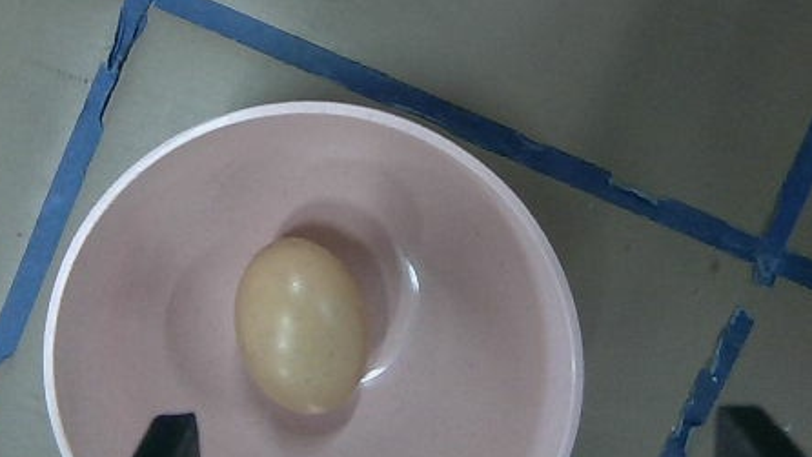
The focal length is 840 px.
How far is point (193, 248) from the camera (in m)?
0.278
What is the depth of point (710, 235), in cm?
29.8
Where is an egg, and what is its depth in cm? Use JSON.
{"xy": [297, 299], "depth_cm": 27.0}
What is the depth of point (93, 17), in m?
0.294
